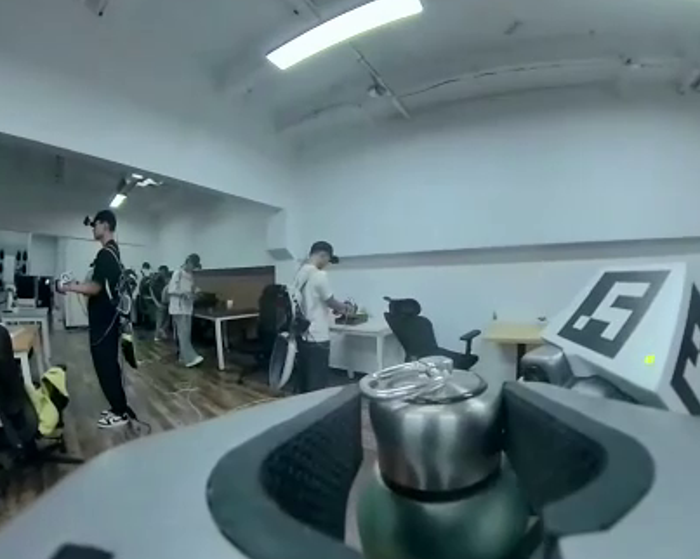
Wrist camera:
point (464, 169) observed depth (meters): 2.392
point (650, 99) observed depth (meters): 1.151
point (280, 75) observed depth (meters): 2.608
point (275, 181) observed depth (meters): 3.502
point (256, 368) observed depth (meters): 3.744
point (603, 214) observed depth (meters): 1.617
